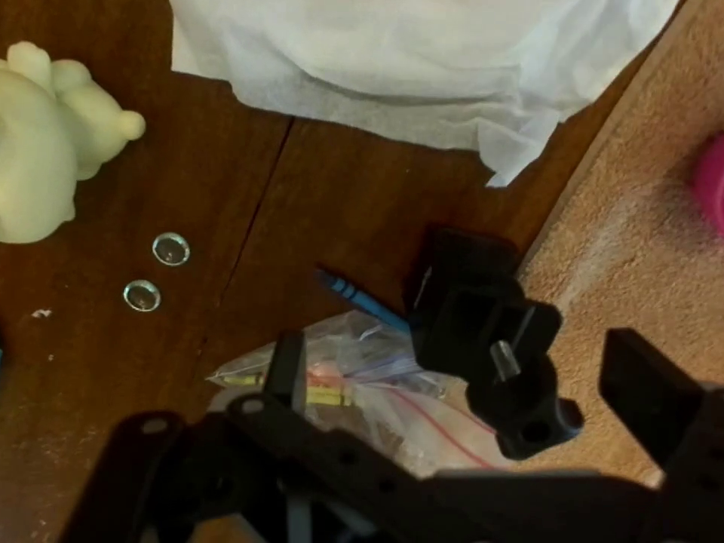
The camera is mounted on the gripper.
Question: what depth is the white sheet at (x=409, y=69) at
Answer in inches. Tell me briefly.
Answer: Close to 9.4 in.

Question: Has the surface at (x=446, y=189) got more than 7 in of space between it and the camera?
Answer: Yes

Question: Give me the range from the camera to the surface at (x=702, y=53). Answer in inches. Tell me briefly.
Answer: Depth: 9.8 in.

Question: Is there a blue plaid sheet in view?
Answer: No

